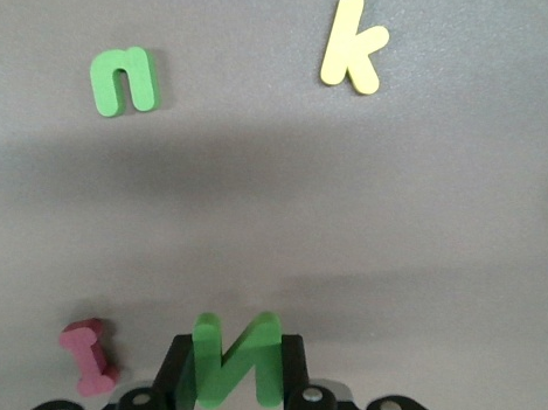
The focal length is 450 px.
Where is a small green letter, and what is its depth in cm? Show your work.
Location: (133, 60)
Opposite edges: (93, 86), (154, 76)
Apparent size = √((154 - 93)² + (86 - 76)²) = 62 px
Physical size ≈ 2.4 cm
Distance from the camera = focal length × physical size / apparent size = 450 × 2.4 / 62 = 17.4 cm
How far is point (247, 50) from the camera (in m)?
0.17
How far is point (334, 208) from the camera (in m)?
0.18
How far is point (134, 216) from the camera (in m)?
0.19
